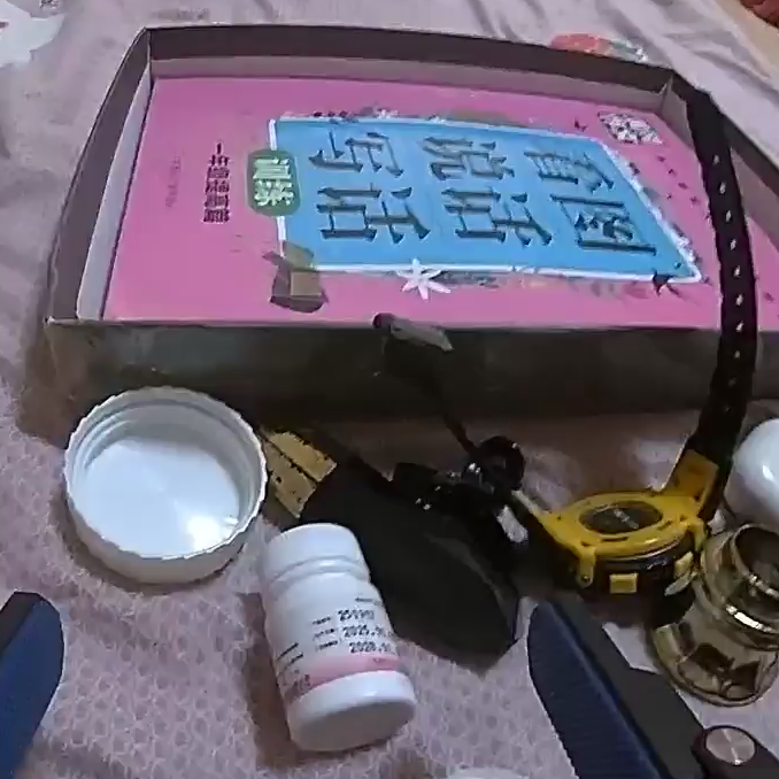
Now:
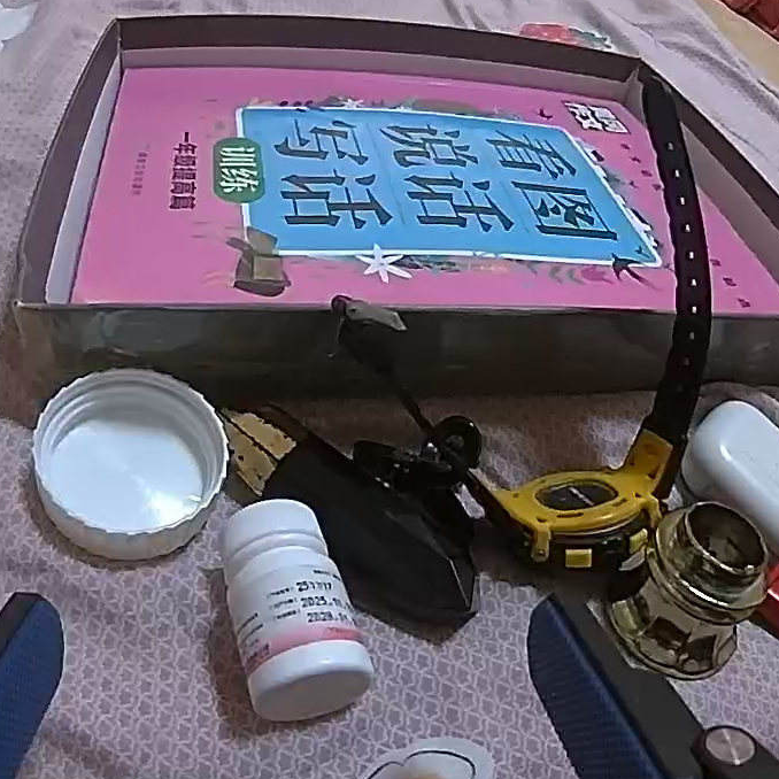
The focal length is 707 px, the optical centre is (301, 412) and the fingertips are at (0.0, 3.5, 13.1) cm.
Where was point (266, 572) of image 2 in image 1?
[307, 600]
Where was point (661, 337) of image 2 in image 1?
[704, 355]
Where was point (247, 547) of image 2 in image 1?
[287, 573]
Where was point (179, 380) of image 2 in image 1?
[216, 399]
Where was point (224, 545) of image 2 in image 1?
[263, 570]
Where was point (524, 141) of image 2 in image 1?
[561, 154]
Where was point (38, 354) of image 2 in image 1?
[71, 371]
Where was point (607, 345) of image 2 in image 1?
[649, 363]
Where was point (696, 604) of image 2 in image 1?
[740, 630]
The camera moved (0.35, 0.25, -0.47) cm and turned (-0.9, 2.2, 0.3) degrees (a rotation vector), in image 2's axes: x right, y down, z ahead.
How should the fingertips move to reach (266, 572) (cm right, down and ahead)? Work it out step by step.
In image 1: (307, 600)
Lens distortion: small
With the camera's turn undone = (307, 600) rotated by (0.9, -2.2, -0.3) degrees = (281, 588)
Disparity in y = 588 - 572 = 16 px
Pixels from centre = 588 - 412 = 176 px
Depth = (focal length · move down - pixels from centre · move ahead) / disparity = (707 · 0.25 - 176 · (-0.47)) / 16 = (176.75 - (-82.72)) / 16 = 259.47 / 16 = 16.2 cm
Right of the camera = (x - centre x) · depth / focal length = (266 - 301) · 16.2 / 707 = -0.8 cm
Down from the camera = (y - centre y) · depth / focal length = (572 - 412) · 16.2 / 707 = 3.7 cm
From the fingertips = (right, down, depth) - fingertips = (-0.8, 3.7, 16.2) - (0.0, 3.5, 13.1) = (-0.8, 0.2, 3.1) cm
Between the fingers? no
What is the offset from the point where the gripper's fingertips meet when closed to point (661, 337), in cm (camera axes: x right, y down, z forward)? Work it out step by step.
In image 1: (704, 355)
Lens distortion: too large to triangulate
Estimated depth ≈ 20.2 cm
Right of the camera ≈ 11.4 cm
Down from the camera ≈ -2.4 cm
From the fingertips = (right, down, depth) - fingertips = (11.4, -2.4, 20.2) - (0.0, 3.5, 13.1) = (11.4, -5.9, 7.1) cm
Between the fingers? no
